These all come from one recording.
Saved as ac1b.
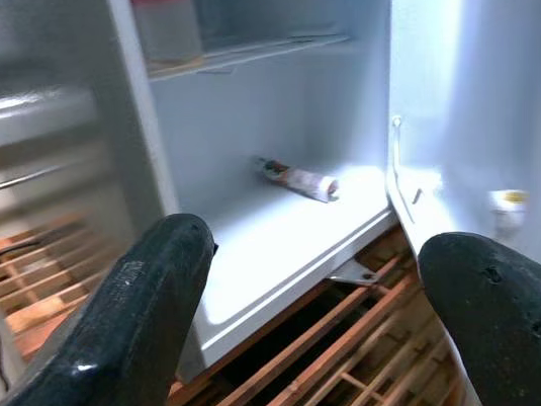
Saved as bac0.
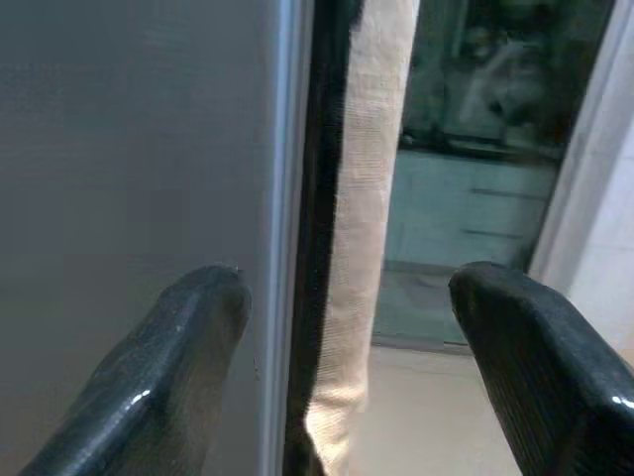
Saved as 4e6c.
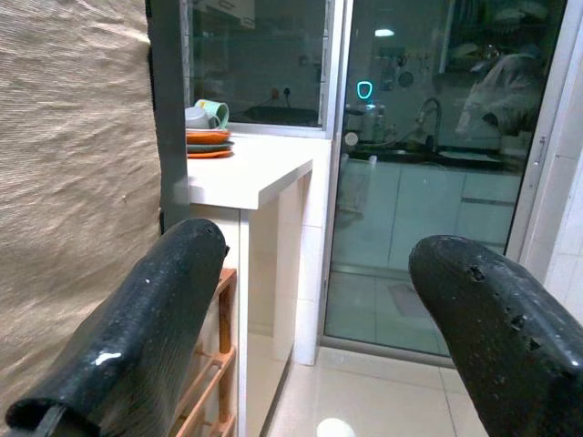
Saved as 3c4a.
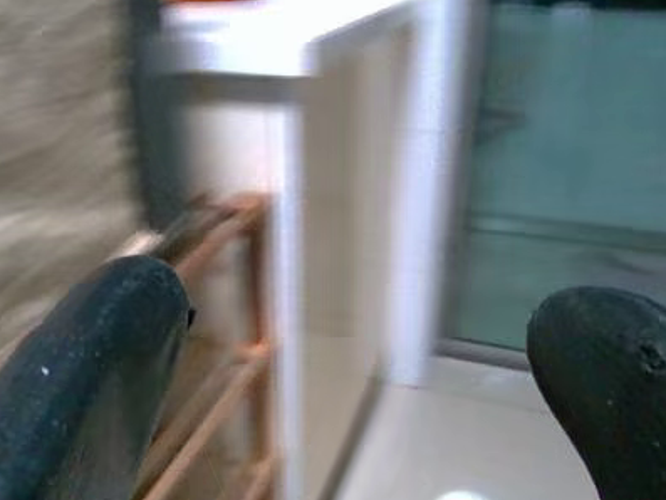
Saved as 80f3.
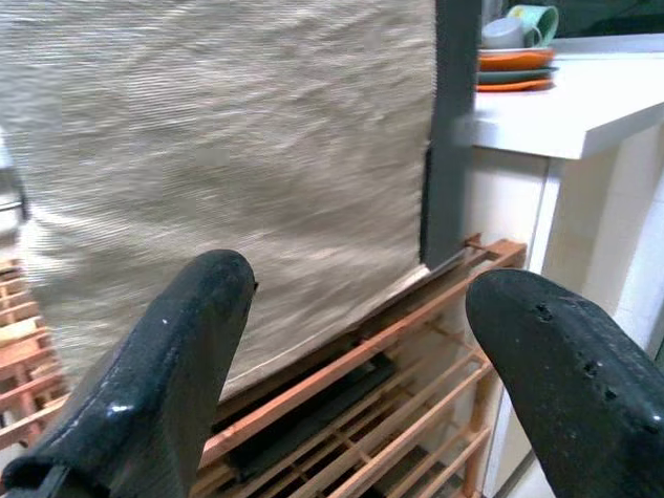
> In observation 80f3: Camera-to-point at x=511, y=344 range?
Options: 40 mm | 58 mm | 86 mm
86 mm
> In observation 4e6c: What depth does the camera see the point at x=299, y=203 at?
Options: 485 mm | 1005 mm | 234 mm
1005 mm
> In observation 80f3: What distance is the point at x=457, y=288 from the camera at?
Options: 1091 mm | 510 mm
510 mm
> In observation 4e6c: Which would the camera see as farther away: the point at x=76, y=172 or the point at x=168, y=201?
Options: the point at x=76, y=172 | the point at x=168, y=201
the point at x=168, y=201
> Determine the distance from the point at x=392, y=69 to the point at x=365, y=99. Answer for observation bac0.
13 mm
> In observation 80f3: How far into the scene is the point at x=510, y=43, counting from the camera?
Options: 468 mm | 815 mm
815 mm
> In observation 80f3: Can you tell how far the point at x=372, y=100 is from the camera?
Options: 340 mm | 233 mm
340 mm
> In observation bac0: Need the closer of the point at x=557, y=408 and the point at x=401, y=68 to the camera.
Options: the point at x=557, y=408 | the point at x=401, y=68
the point at x=557, y=408
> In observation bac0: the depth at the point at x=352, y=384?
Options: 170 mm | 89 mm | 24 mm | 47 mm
170 mm
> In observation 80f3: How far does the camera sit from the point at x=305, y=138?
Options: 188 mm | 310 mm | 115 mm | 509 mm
310 mm
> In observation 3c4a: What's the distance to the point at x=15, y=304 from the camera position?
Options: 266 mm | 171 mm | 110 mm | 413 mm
413 mm
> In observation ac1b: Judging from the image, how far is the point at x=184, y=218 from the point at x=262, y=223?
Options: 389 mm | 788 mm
389 mm
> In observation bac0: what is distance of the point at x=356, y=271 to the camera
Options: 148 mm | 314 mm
148 mm
